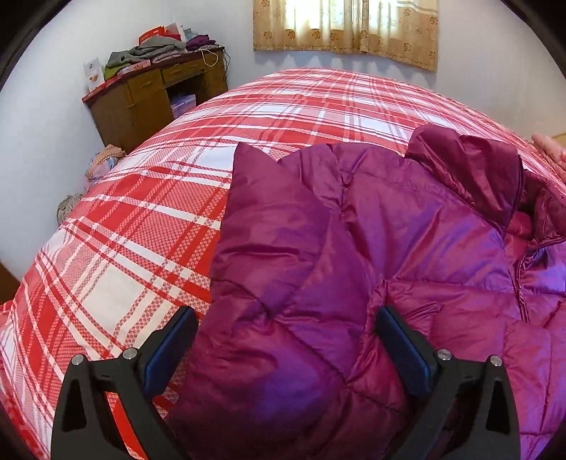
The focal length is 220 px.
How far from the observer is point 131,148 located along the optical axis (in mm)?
1067

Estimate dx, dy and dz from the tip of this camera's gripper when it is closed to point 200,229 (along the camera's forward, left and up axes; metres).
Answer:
(0.012, 0.058, 0.045)

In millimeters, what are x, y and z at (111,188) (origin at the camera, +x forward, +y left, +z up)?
(187, 200, 64)

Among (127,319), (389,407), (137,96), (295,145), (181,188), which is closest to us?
(389,407)

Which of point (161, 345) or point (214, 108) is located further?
point (214, 108)

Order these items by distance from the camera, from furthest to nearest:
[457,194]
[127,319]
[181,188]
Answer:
[181,188]
[457,194]
[127,319]

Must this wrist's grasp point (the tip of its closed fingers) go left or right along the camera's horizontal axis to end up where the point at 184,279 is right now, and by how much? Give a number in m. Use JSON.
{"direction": "left", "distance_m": 0.060}

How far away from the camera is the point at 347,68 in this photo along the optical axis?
4.129 feet

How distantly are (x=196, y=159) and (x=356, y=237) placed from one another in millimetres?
175

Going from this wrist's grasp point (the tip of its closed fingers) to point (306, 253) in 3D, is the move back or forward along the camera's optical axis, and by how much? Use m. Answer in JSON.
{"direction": "back", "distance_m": 0.048}

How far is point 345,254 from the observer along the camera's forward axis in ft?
0.298

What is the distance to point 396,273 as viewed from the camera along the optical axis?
0.340ft

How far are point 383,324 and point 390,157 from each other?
0.397 feet

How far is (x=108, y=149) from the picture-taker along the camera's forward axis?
984mm

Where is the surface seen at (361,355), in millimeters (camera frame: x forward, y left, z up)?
(81, -33, -48)

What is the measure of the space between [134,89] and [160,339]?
4.632ft

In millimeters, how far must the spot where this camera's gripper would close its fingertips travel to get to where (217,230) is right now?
64

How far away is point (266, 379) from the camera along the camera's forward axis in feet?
0.194

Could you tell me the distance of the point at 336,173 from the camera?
12.9 centimetres

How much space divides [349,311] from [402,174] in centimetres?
10.7

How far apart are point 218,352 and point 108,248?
0.454ft

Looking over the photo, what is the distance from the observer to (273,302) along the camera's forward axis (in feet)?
0.239

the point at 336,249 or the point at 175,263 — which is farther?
the point at 175,263

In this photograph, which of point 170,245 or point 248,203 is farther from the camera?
point 170,245

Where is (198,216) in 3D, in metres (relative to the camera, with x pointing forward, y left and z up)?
(0.149, 0.063, 0.020)

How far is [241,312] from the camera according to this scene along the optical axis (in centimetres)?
7.1

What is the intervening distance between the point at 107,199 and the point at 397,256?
0.267 m
